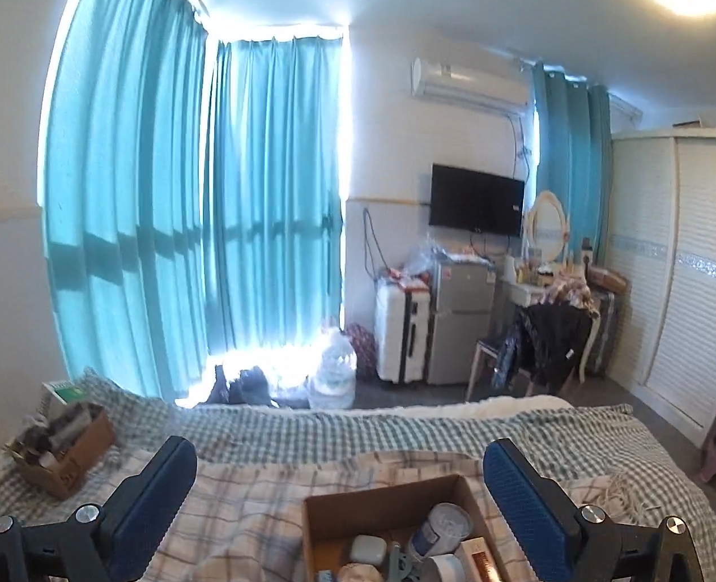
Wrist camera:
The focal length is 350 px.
Which one's nearer, pixel <147, 288> or pixel <193, 153>?
Closer: pixel <147, 288>

Along the viewing direction, how far away is pixel <455, 240>? Measure in m.
That's 2.38 m.

In three-dimensional space, how far apart are pixel <104, 305> and pixel <455, 240>? Measure in m.
2.13 m or so.

Give me the range from the camera to pixel <414, 378>. Measure in m.
2.15 m or so.

How much distance separates the camera from pixel <550, 269>? Measure in m.
Estimated at 2.30 m.

I'm trying to figure out if pixel <460, 295> or pixel <104, 305> is closer to the camera. Which?
Pixel <104, 305> is the nearer one.

Determine the distance from pixel <550, 269> to pixel <193, 153>. Measure in m.
Around 2.52 m.

